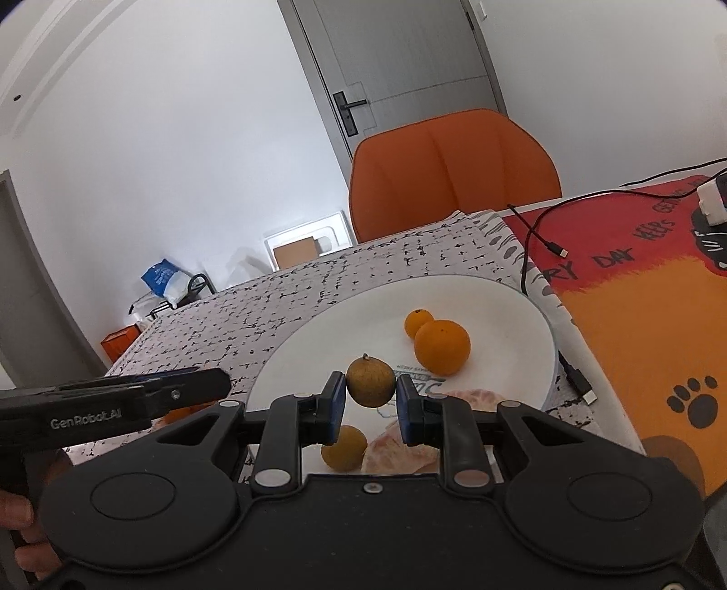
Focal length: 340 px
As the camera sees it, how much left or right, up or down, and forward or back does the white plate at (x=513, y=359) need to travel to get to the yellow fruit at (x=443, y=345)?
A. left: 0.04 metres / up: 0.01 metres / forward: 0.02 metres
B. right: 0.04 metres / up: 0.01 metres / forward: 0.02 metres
A
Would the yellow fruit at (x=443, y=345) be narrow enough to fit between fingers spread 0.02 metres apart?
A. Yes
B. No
B
